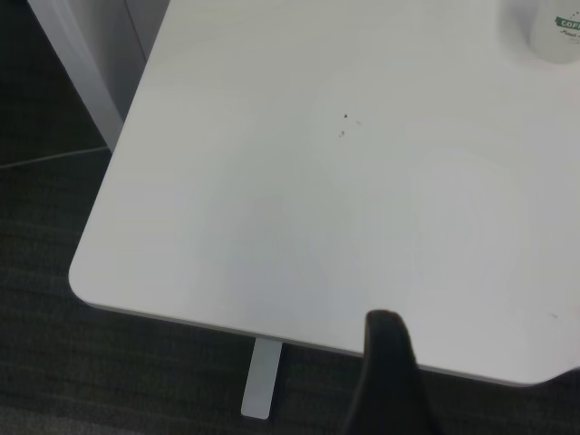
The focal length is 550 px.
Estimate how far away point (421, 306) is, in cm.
48.2
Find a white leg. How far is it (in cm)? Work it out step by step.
Location: (261, 377)
Edges: (247, 376), (274, 381)
Apparent size = √((274 - 247)² + (381 - 376)²) = 27 px
Physical size ≈ 6.8 cm
Depth = focal length · physical size / apparent size = 550 · 6.8 / 27 = 138.5 cm
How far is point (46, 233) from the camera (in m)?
1.572
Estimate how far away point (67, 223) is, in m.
1.582
